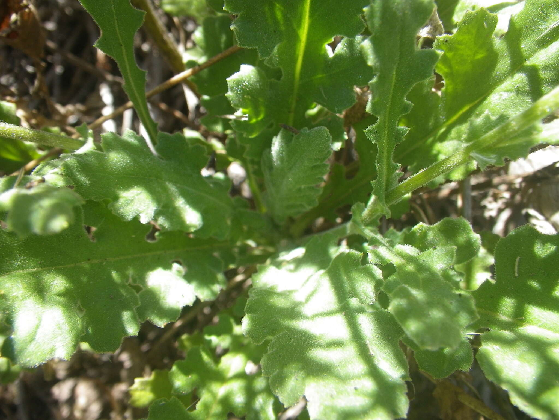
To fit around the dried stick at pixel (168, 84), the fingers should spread 0.3 cm.
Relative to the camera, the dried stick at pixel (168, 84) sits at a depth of 20.7 cm.
